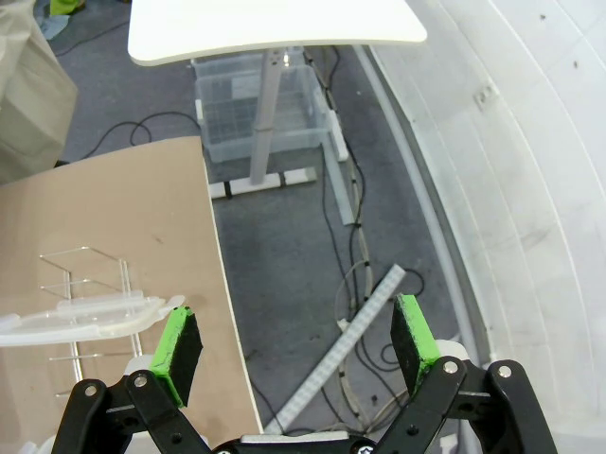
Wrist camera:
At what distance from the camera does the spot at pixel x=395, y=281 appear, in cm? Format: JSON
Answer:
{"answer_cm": 144.4}
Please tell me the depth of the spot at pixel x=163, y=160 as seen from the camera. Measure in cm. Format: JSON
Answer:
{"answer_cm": 46.9}
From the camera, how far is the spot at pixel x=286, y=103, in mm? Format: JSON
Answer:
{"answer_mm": 1665}
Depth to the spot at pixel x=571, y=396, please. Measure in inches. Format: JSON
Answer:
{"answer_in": 33.1}
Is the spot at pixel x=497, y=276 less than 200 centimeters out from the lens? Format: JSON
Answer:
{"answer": true}
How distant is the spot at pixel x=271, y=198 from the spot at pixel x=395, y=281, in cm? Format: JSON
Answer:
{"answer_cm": 64.6}
